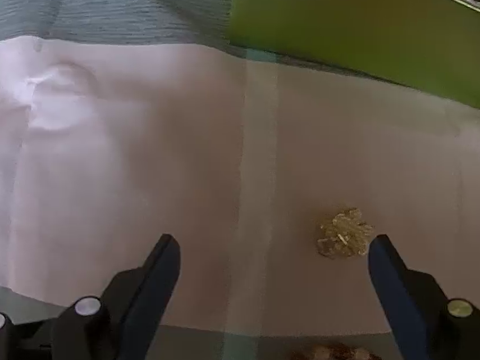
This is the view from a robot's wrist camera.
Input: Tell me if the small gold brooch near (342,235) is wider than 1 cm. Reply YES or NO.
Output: YES
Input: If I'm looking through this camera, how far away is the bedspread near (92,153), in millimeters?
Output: about 140 mm
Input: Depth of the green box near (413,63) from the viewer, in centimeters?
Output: about 15.4 cm
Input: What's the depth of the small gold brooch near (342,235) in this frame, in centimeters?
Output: about 13.7 cm
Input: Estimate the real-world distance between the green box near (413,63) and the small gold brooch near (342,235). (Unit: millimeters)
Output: about 88 mm
